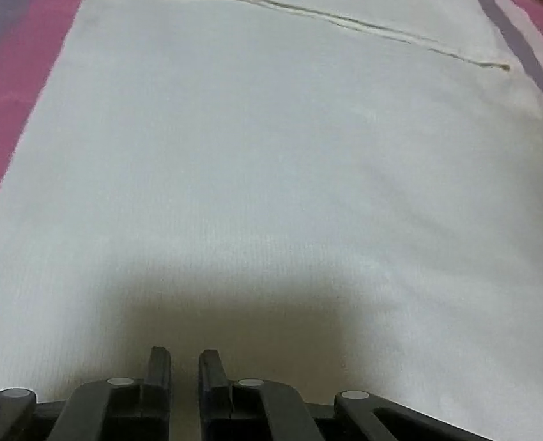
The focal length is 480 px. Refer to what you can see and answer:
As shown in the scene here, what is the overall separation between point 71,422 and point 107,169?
5.92 inches

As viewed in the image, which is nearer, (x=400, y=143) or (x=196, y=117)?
(x=196, y=117)

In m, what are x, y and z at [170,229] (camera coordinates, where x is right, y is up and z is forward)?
(-0.042, -0.004, 0.197)

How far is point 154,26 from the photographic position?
0.959 feet

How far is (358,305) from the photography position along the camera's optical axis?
0.199 meters

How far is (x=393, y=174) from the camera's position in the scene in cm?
25.9

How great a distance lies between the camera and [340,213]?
229 millimetres

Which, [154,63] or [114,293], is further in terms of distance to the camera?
[154,63]

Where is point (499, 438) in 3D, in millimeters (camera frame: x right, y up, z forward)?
(103, -91, 176)

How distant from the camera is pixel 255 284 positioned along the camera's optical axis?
0.628ft

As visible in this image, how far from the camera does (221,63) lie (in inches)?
11.13

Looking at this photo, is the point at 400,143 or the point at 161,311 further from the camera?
the point at 400,143

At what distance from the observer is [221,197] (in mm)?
215

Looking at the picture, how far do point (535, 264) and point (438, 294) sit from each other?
8.6 centimetres

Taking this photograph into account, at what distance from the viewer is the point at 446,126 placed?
308 mm

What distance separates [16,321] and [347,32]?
1.036 feet

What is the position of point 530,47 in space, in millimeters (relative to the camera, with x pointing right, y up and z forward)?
(319, 207, 488)

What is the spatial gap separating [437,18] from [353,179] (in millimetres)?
278

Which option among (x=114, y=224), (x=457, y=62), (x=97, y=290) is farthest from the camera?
(x=457, y=62)

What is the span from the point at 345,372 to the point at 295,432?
10.1 cm

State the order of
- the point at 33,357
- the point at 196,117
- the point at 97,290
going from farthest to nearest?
the point at 196,117, the point at 97,290, the point at 33,357

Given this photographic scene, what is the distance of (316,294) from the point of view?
0.196 m

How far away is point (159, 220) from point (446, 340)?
13.7 centimetres
